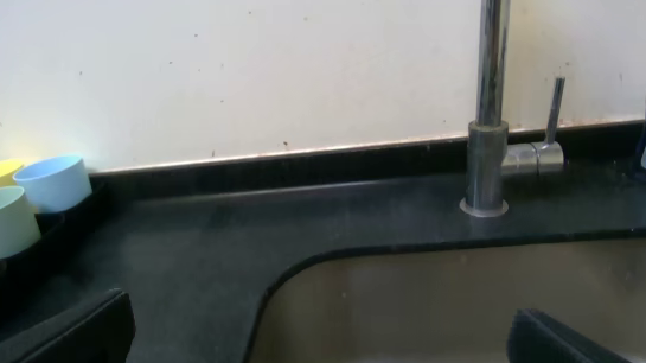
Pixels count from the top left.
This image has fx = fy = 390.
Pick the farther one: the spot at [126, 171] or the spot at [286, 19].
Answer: the spot at [126, 171]
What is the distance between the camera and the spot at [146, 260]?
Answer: about 40 cm
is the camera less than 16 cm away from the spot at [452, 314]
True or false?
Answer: false
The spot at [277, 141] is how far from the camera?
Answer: about 52 cm
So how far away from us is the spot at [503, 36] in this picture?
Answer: about 35 cm
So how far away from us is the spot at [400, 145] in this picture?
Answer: about 48 cm
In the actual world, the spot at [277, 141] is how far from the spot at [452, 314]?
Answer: about 31 cm
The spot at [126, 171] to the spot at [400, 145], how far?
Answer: about 38 cm
